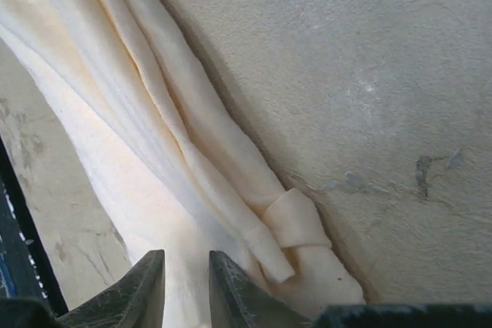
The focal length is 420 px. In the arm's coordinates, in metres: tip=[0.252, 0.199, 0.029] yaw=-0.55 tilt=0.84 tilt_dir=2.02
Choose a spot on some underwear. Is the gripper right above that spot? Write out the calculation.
Underwear: at (160, 140)
Where the gripper would land: (204, 244)
Gap right in the image ≈ -0.014 m
Gap up in the image ≈ 0.038 m
Image right, in the arm's axes = (cos(yaw), sin(yaw)) = (cos(-0.55), sin(-0.55)) = (0.853, -0.523)
Image up, in the arm's axes = (-sin(yaw), cos(yaw)) = (0.523, 0.853)
Move = gap right × image right + gap up × image up = -0.014 × (0.853, -0.523) + 0.038 × (0.523, 0.853) = (0.008, 0.040) m
Goal = tip + move = (0.252, 0.199) + (0.008, 0.040) = (0.260, 0.239) m
Length of the move = √(0.008² + 0.040²) = 0.041 m
Lined up (within 0.02 m)? 0.041 ≥ 0.02, so no
